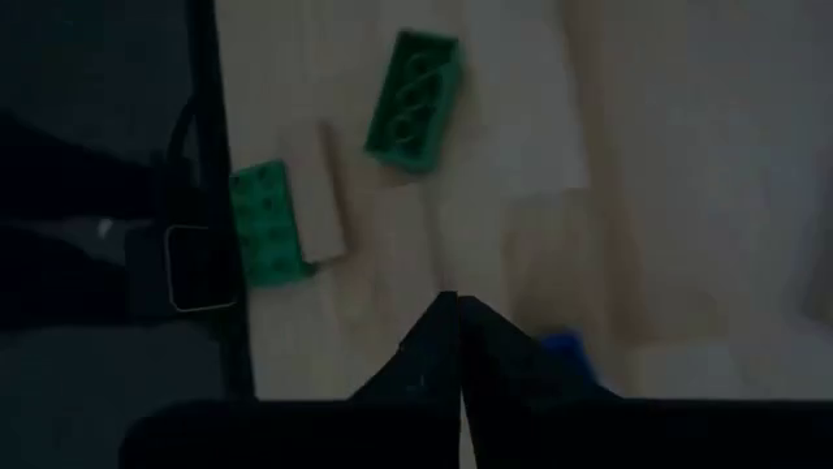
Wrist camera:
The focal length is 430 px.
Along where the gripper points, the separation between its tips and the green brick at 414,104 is 12.6 cm.
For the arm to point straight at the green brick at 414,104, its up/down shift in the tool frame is 4.3 cm up.
